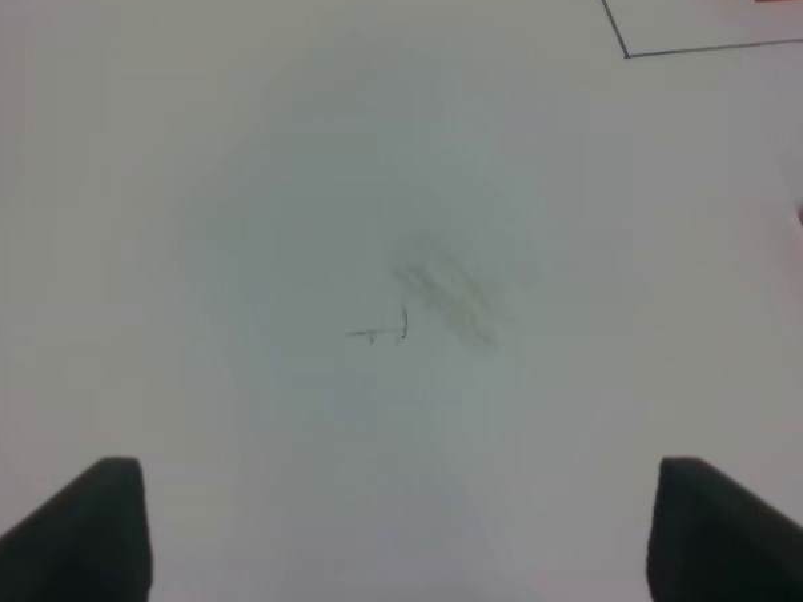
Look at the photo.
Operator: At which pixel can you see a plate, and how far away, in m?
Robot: I can't answer that: there isn't a plate in the photo.
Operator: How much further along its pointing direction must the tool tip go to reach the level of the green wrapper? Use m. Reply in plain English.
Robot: There isn't a green wrapper in this view.
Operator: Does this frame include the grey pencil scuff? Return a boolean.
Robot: true
